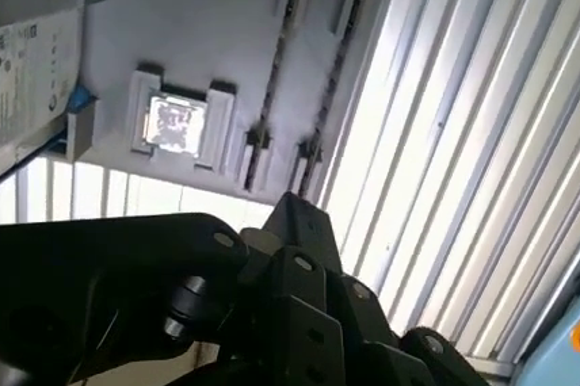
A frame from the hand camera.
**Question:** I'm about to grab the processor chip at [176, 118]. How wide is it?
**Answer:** 36 millimetres

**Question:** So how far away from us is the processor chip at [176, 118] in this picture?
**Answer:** 341 millimetres

